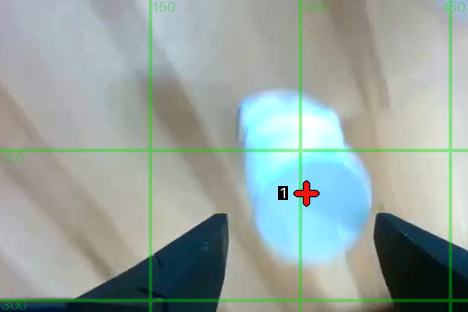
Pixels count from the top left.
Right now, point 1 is two centimetres from the gripper tips.
